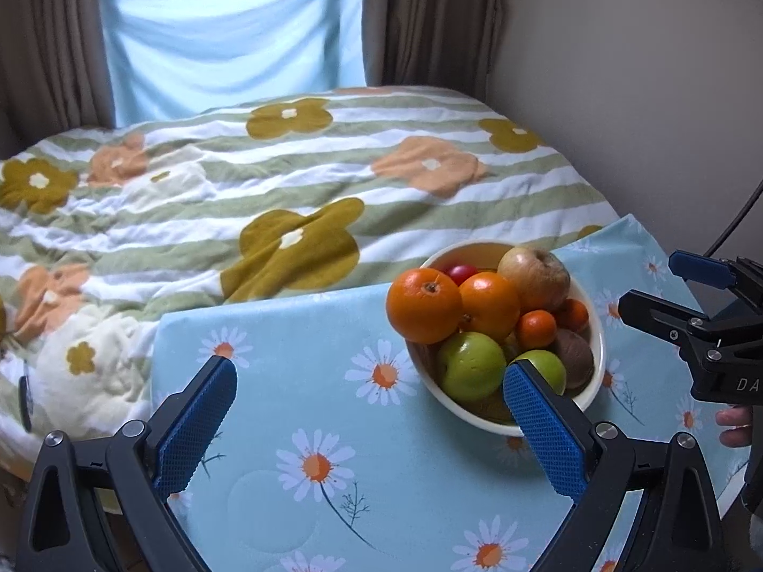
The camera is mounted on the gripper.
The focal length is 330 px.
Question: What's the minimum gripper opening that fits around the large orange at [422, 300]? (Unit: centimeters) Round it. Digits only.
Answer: 5

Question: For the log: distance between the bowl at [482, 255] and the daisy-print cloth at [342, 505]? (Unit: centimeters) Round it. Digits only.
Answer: 26

